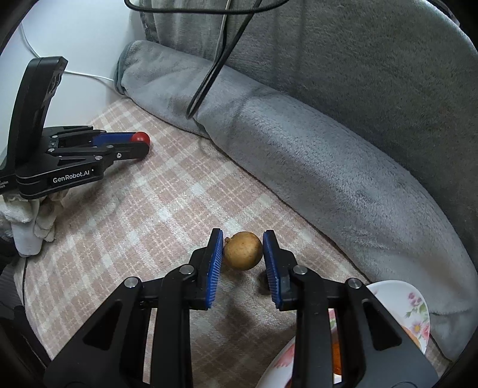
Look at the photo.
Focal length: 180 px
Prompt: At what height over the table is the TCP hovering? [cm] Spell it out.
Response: Two centimetres

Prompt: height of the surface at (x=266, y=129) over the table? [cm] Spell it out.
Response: Six centimetres

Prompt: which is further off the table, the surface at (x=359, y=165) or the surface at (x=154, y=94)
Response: The surface at (x=359, y=165)

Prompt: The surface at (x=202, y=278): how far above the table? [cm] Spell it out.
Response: Six centimetres

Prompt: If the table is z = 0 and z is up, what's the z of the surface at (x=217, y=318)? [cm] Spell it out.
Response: Zero centimetres

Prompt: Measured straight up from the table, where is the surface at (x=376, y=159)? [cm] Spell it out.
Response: Seven centimetres

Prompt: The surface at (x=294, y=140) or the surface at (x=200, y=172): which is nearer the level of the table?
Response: The surface at (x=200, y=172)

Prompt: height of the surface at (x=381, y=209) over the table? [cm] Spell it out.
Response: Six centimetres

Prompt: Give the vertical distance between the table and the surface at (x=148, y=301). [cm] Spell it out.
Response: Seven centimetres

